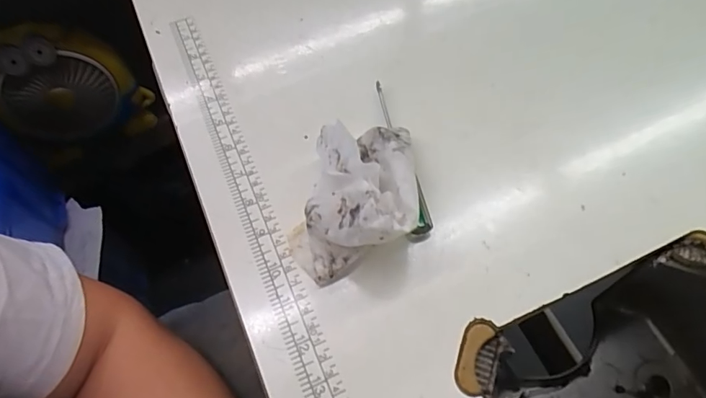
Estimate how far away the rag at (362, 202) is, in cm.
28.4
